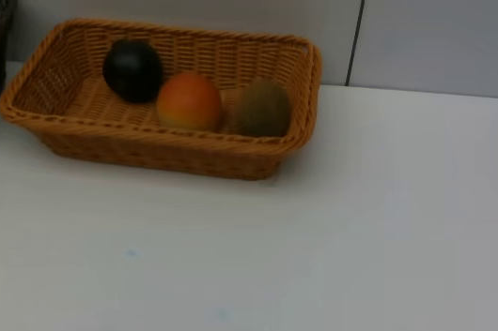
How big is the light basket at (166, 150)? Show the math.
Actual size ≈ 29.8 cm
Edge pixels: (6, 85), (316, 111)
Size in pixels = √((316 - 6)² + (111 - 85)²) = 311 px
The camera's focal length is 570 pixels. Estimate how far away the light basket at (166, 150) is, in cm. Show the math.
Depth = focal length × actual size / size in pixels = 570 × 29.8 / 311 = 54.6 cm
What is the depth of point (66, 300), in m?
0.458
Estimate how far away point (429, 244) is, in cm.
49.5
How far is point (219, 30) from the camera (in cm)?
64.0
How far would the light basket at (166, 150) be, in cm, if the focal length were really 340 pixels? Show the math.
Depth = focal length × actual size / size in pixels = 340 × 29.8 / 311 = 32.6 cm
